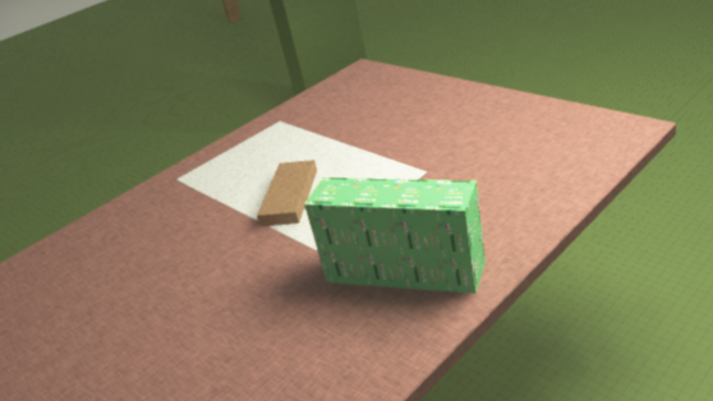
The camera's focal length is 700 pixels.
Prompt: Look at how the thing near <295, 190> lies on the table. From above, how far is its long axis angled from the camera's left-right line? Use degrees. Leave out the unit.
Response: 82

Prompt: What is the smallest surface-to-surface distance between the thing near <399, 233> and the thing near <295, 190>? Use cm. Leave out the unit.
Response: 13

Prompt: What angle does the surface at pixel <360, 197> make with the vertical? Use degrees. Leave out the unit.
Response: 90

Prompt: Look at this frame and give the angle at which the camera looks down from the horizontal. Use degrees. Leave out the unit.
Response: 32

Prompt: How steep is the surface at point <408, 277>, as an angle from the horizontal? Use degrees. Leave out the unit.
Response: 90

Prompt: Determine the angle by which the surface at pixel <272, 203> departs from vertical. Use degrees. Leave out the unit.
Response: 90

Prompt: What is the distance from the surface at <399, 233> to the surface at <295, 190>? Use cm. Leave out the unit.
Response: 35

